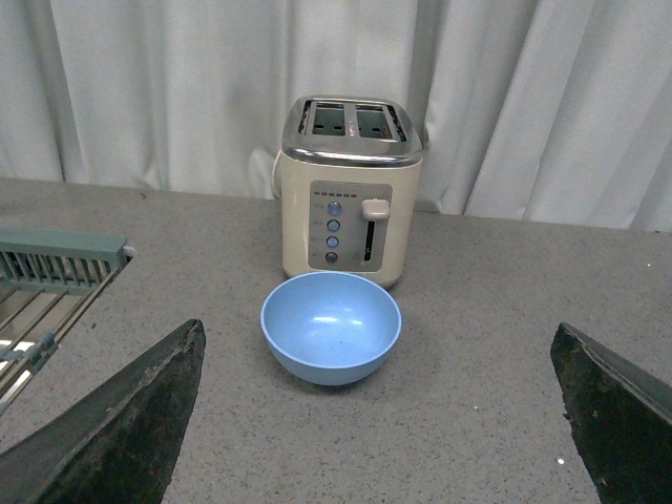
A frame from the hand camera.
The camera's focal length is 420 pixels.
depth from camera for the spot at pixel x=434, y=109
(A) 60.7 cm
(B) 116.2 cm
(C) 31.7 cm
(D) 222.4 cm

A

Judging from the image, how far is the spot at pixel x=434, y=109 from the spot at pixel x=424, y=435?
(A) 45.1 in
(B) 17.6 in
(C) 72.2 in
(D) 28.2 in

B

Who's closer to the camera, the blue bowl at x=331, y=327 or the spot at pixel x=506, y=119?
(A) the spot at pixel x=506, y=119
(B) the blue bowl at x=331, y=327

B

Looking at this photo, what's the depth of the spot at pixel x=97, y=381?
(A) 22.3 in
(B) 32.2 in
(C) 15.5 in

C

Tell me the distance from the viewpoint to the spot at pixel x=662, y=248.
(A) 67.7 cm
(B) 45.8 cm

A

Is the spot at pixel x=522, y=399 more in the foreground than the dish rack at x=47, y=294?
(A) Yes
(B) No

A

